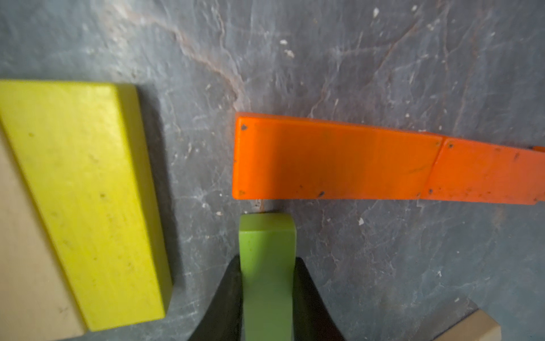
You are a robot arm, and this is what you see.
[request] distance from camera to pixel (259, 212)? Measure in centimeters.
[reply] Close to 9.4 cm.
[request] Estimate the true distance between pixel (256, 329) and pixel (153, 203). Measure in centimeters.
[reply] My estimate is 7.2 cm.
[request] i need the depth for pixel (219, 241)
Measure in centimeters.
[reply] It's about 9.5 cm away.
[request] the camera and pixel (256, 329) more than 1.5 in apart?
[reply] yep
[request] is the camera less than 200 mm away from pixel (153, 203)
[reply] yep
